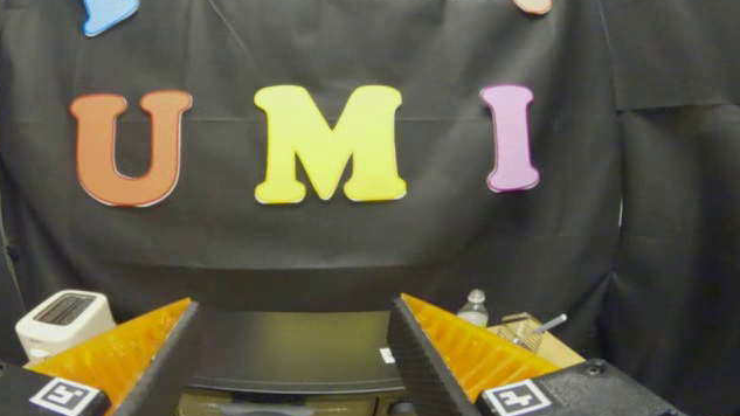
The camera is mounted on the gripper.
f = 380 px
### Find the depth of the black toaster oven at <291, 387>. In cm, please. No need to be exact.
39

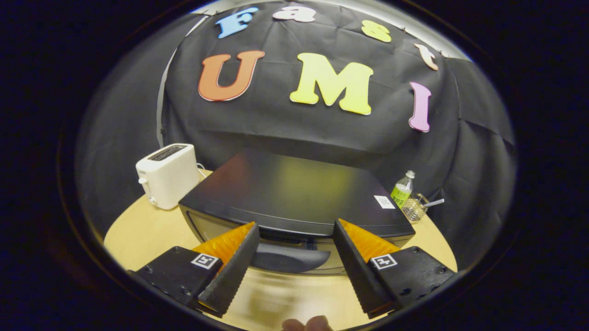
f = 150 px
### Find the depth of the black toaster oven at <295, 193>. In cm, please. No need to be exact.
20

